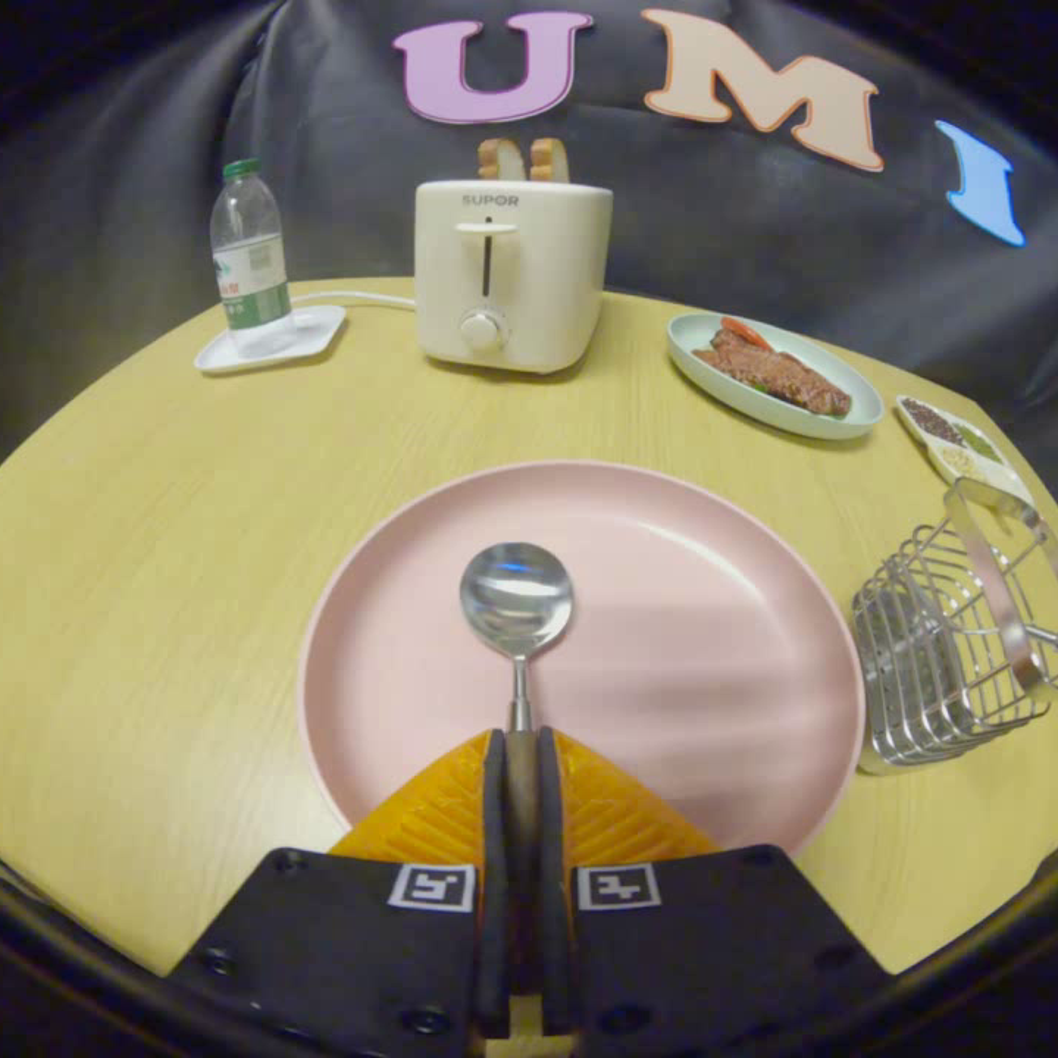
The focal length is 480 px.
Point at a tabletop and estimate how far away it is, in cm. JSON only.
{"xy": [137, 515], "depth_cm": 22.4}
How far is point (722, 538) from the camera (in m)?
0.21
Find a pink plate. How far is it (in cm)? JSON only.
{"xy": [697, 661], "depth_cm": 18.2}
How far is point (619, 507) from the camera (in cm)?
22.7
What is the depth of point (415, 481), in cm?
25.4
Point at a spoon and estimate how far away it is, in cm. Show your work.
Position in the image: (516, 600)
Opposite edges: (488, 646), (573, 612)
Size in the image = √((573 − 488)² + (646 − 612)²) = 92 px
Real size ≈ 3.6 cm
Distance from the camera = focal length × real size / size in the image = 480 × 3.6 / 92 = 18.8 cm
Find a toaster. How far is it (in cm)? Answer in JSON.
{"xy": [510, 275], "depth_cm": 26.4}
